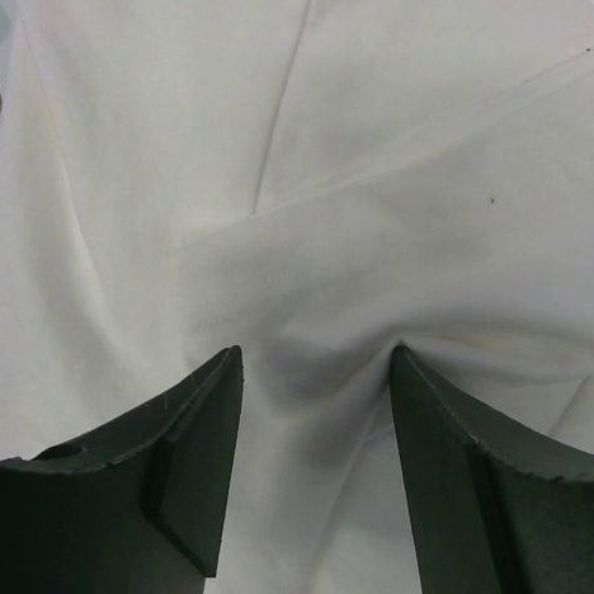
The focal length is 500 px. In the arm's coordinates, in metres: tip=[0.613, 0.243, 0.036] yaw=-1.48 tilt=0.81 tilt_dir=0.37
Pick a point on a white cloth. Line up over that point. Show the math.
White cloth: pixel (307, 175)
Going straight down, the gripper lands at: (317, 355)
Gap right in the image ≈ -0.004 m
Gap up in the image ≈ 0.054 m
Image right, in the arm's axes = (cos(yaw), sin(yaw)) = (cos(-1.48), sin(-1.48)) = (0.091, -0.996)
Image up, in the arm's axes = (-sin(yaw), cos(yaw)) = (0.996, 0.091)
Move = gap right × image right + gap up × image up = -0.004 × (0.091, -0.996) + 0.054 × (0.996, 0.091) = (0.053, 0.009) m
New position = tip + move = (0.613, 0.243) + (0.053, 0.009) = (0.666, 0.252) m
Distance to move = √(0.053² + 0.009²) = 0.054 m
Already lined up (within 0.02 m)? 0.054 ≥ 0.02, so no
